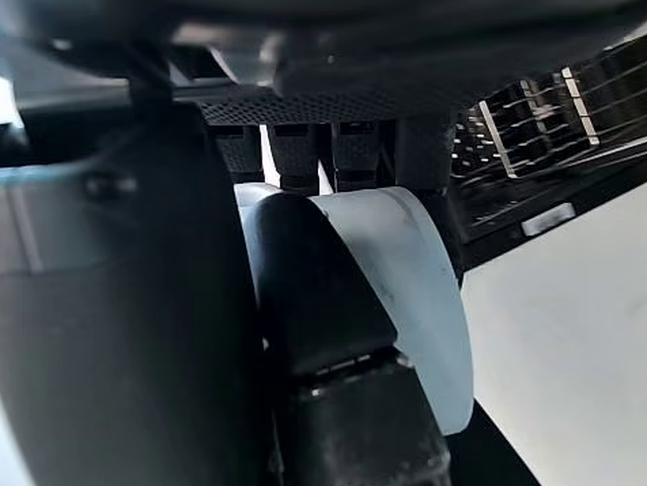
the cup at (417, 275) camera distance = 4 inches.
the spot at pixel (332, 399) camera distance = 3 inches.
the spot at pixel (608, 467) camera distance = 16 inches.
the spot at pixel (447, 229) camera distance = 4 inches.
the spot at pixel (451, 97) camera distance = 3 inches.
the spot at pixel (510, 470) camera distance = 4 inches.
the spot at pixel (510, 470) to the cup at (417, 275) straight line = 2 inches.
